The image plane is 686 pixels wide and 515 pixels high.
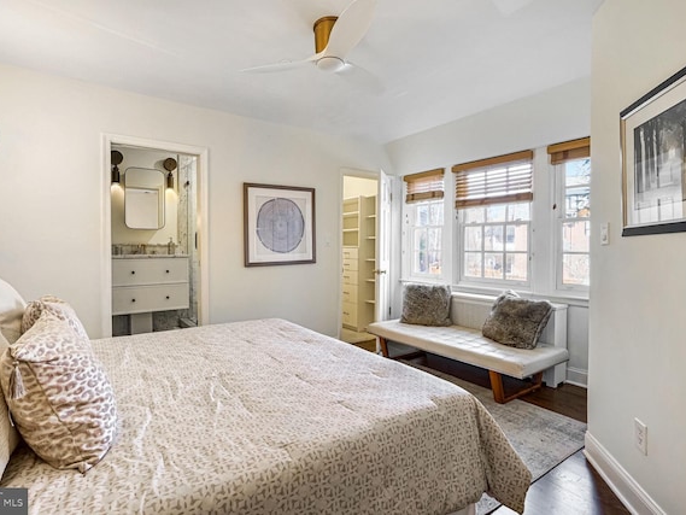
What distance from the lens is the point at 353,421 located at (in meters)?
1.19

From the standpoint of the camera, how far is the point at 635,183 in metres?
1.68

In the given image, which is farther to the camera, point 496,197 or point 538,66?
point 496,197

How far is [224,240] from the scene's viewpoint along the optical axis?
3482 millimetres

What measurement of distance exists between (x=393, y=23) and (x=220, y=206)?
2.21m

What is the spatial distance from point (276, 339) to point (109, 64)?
232cm

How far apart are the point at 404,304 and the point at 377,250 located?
696mm

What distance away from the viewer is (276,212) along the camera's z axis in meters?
3.78

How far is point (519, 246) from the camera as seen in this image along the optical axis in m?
3.65

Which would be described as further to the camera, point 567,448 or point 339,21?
point 567,448

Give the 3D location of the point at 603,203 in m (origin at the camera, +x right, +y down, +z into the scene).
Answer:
(1.44, -0.30, 2.01)

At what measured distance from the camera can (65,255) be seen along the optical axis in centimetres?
272

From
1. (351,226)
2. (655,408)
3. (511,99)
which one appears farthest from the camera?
(351,226)

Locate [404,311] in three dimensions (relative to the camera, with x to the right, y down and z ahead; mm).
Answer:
(676, 601, 3944)

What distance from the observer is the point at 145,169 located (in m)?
4.52

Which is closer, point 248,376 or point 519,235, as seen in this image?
point 248,376

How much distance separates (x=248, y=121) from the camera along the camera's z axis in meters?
3.61

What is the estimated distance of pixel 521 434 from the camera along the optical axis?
233 centimetres

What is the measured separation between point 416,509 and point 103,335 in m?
2.81

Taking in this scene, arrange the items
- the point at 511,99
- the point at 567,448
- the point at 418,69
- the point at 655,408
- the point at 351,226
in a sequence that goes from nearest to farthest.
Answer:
the point at 655,408 → the point at 567,448 → the point at 418,69 → the point at 511,99 → the point at 351,226

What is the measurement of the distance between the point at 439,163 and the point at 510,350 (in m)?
2.28

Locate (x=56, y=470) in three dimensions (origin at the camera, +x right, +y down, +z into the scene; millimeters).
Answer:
(-741, 550, 883)

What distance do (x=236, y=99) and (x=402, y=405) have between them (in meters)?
2.96
